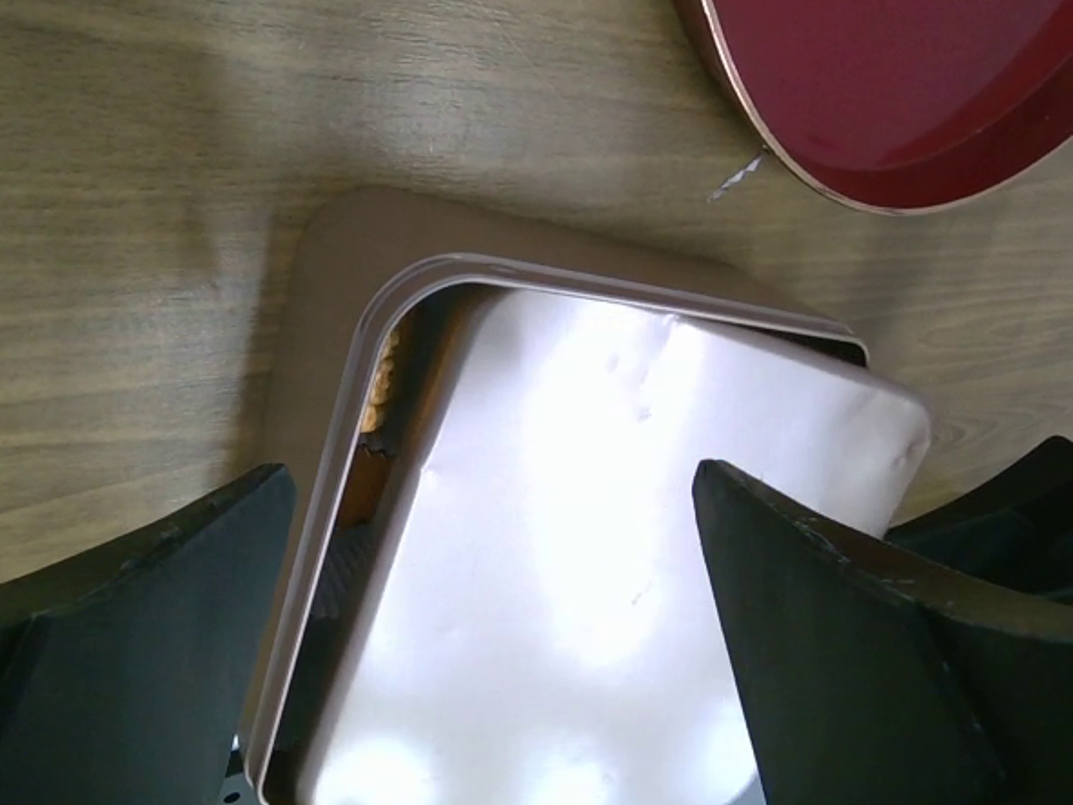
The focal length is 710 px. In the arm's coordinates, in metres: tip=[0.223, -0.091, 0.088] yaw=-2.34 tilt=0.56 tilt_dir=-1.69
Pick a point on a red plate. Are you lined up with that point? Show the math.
Red plate: pixel (905, 79)
Where the gripper would land: (450, 420)
Offset right in the image ~ 0.208 m
Offset up in the image ~ 0.052 m
Image right, in the arm's axes = (cos(yaw), sin(yaw)) = (cos(-2.34), sin(-2.34)) = (-0.696, -0.718)
Image up, in the arm's axes = (-sin(yaw), cos(yaw)) = (0.718, -0.696)
Move = offset right * image right + offset up * image up = 0.208 * (-0.696, -0.718) + 0.052 * (0.718, -0.696) = (-0.107, -0.186) m
New position = tip + move = (0.223, -0.091) + (-0.107, -0.186) = (0.116, -0.277) m
Length of the move = sqrt((-0.107)**2 + (-0.186)**2) = 0.215 m
Lined up (within 0.02 m)? 0.215 >= 0.02, so no
